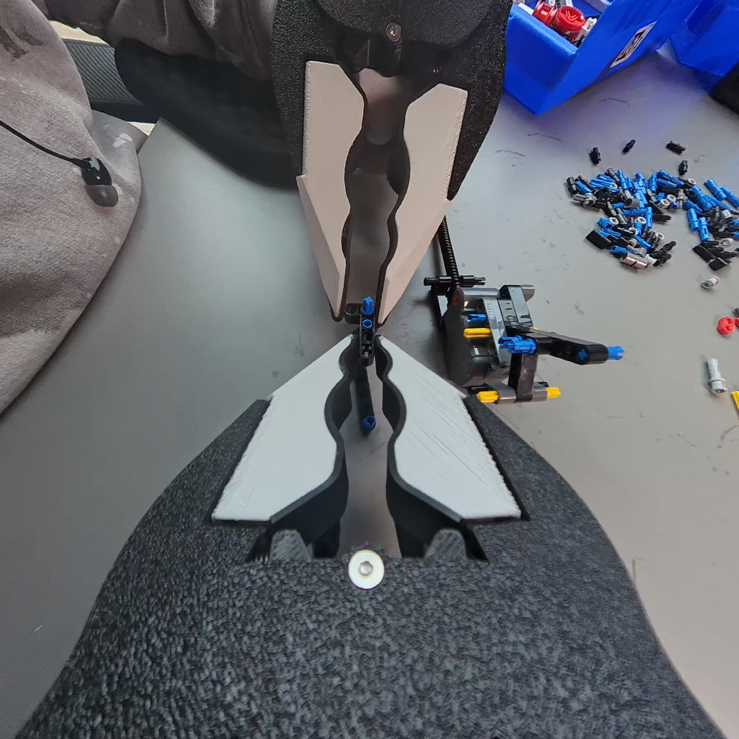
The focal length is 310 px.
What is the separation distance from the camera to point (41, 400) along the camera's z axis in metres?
0.15

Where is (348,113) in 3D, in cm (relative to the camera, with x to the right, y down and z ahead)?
(-0.9, -10.6, 12.8)

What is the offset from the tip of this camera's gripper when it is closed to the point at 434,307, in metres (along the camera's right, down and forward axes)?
(0.042, -0.025, 0.046)

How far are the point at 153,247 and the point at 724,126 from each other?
57.2 cm

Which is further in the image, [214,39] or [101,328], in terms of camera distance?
[214,39]

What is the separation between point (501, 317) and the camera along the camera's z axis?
0.16 meters

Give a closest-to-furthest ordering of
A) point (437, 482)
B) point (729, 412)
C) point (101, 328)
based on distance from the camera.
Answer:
point (437, 482) → point (101, 328) → point (729, 412)

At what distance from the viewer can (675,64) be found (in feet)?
1.23

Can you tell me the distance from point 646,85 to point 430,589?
1.806 feet

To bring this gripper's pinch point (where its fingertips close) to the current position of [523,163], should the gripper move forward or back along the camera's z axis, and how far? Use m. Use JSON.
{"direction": "forward", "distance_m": 0.112}

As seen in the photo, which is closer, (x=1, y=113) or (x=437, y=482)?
(x=437, y=482)

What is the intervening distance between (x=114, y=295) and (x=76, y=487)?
0.327 feet

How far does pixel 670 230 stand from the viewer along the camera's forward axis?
262mm

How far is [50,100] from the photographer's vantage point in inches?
6.08

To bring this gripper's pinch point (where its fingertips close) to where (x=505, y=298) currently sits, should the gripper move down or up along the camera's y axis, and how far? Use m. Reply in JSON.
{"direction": "up", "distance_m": 0.023}

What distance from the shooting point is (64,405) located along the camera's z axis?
0.485 ft

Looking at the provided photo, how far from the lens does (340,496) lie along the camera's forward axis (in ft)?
0.24

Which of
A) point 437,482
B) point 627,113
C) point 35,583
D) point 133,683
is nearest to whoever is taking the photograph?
point 133,683

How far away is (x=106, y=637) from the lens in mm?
47

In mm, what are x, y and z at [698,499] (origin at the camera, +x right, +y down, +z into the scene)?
(189, 75, 178)

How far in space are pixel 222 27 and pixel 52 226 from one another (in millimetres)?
164

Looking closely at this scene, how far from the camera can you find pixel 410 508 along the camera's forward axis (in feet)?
0.23

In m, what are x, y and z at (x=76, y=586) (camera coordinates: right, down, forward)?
(-0.118, 0.088, 0.125)

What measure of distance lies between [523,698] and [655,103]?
52.8 centimetres

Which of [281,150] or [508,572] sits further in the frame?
[281,150]

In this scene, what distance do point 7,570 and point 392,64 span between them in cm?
25.9

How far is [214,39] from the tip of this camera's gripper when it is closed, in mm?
235
